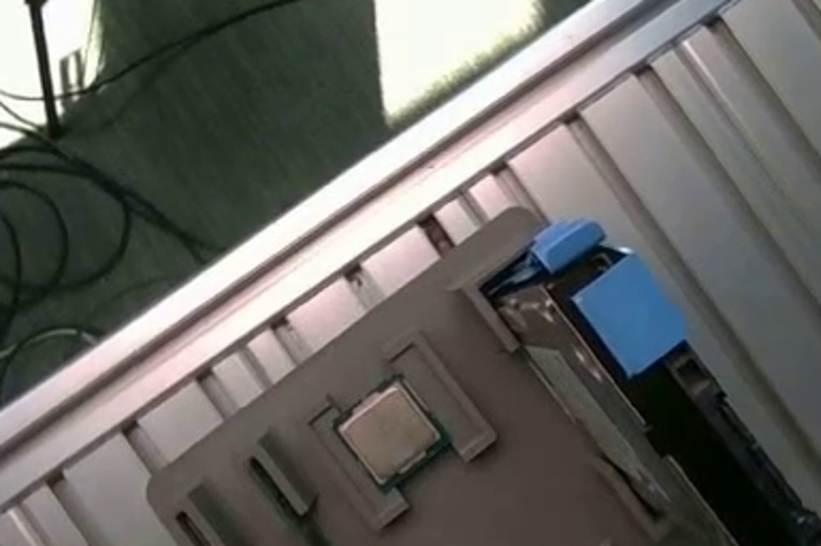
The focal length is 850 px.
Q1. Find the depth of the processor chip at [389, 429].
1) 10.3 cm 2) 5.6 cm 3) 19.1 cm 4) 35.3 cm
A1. 4) 35.3 cm

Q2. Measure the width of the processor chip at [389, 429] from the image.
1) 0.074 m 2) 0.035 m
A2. 2) 0.035 m

